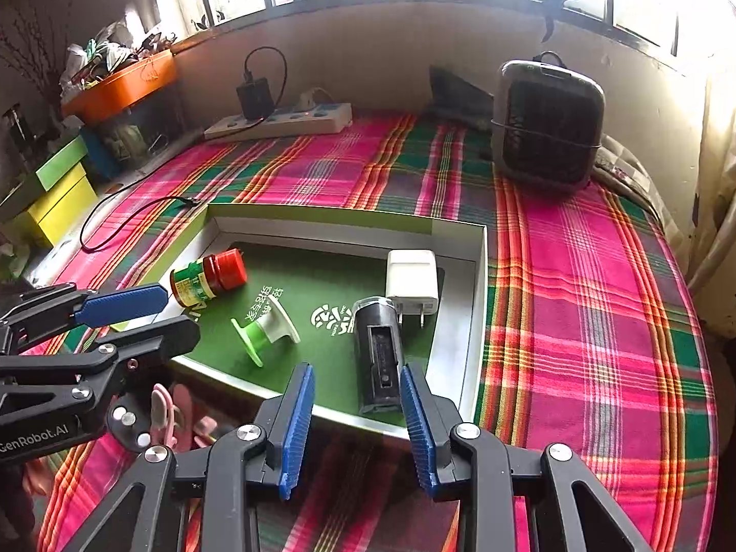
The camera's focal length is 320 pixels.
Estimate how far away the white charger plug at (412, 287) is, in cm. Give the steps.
Real span ≈ 3.2 cm
Edges: (386, 287), (437, 288)
Span in the image = √((437 − 386)² + (288 − 287)²) = 51 px
Distance = focal length × real span / span in the image = 320 × 3.2 / 51 = 20.1 cm
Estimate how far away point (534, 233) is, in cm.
24.0
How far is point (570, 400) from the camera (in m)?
0.149
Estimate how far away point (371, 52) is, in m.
0.388
